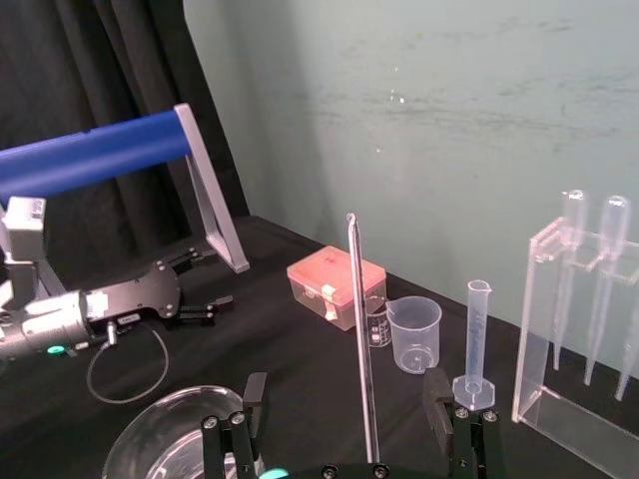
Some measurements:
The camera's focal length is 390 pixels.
### What's the camera's distance to the point at (x=66, y=348)? Reply in plain English.
About 16.1 inches.

### please estimate depth for the point at (x=556, y=57)
Reply in plain English.
About 21.3 inches from the camera.

### Along the camera's optical axis, how much farther is the point at (x=239, y=62) than the point at (x=542, y=205)? Reply in plain English.
Close to 21.7 inches.

